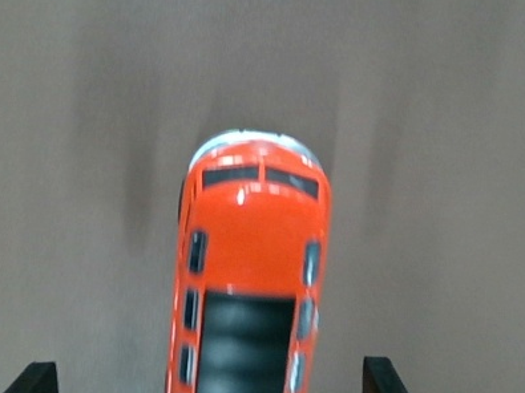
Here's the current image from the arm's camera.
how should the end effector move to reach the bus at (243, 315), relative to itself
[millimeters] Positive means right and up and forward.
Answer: [10, 23, -12]
